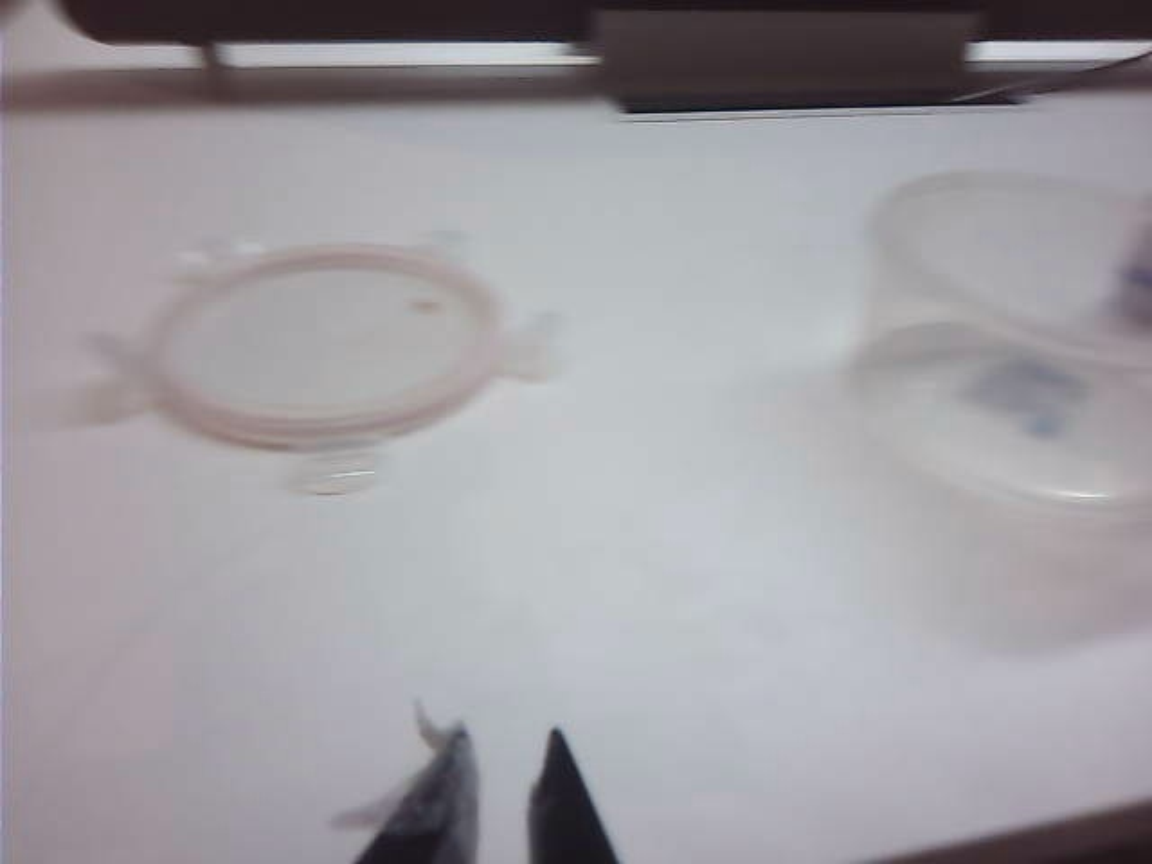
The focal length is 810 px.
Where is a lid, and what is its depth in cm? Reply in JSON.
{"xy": [314, 342], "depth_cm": 37.2}
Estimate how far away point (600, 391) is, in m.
0.355
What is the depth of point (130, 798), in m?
0.209
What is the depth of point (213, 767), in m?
0.217
